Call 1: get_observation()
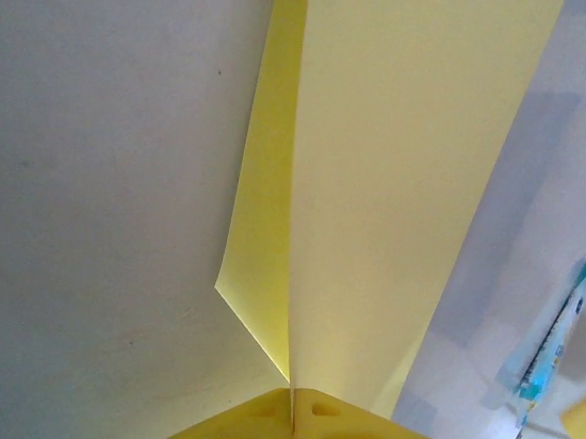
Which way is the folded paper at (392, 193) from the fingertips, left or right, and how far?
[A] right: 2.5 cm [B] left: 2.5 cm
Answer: A
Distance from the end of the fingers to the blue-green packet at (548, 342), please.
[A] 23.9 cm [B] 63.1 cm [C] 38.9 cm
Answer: C
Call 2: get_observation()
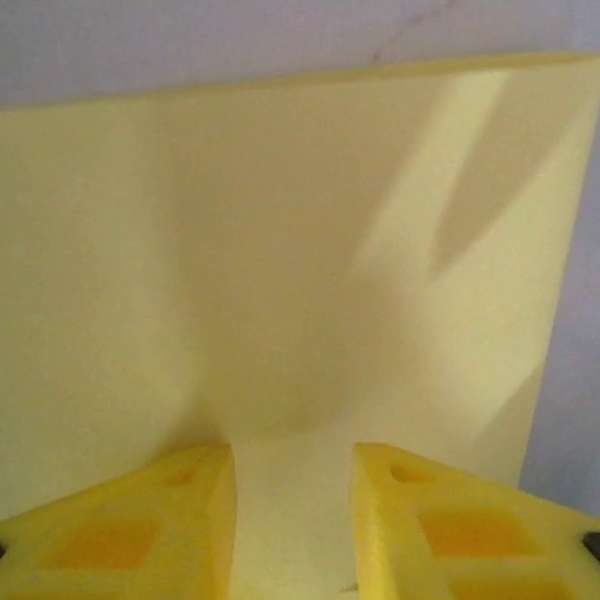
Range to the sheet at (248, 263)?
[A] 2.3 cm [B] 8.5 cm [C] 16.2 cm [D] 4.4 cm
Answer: B
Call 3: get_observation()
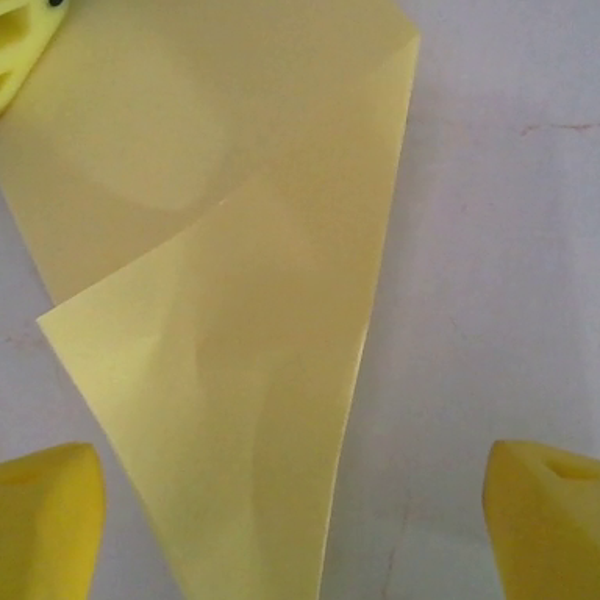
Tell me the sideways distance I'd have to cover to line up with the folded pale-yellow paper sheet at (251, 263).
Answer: Left: 0.9 cm
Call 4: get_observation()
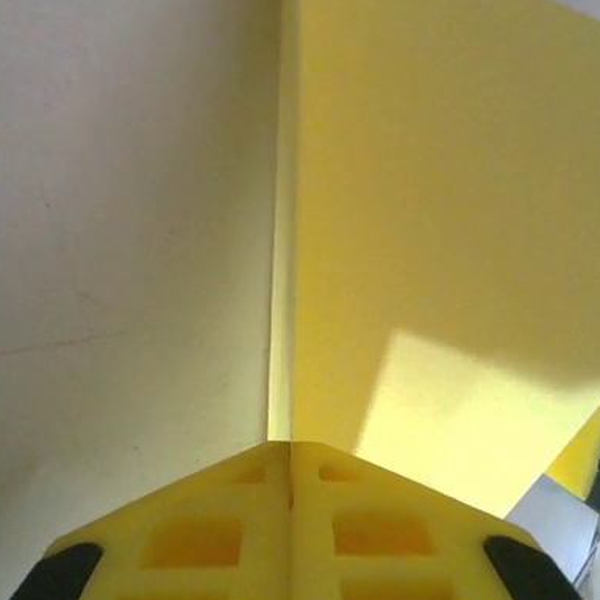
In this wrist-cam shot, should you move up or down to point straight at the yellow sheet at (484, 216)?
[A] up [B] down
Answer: A
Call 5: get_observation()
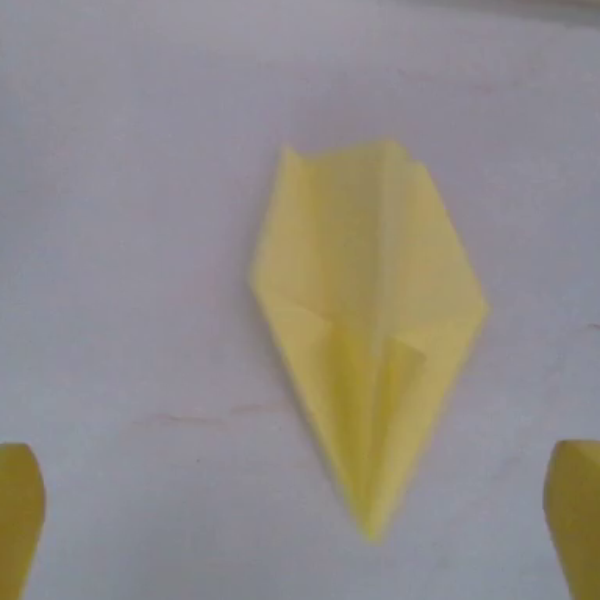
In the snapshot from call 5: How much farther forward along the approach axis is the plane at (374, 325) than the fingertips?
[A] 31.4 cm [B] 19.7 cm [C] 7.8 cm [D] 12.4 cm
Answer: B
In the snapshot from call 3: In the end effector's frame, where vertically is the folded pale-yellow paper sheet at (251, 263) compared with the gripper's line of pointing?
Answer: Up: 1.1 cm
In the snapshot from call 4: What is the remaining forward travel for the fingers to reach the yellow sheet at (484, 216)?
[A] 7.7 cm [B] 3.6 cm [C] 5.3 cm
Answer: B
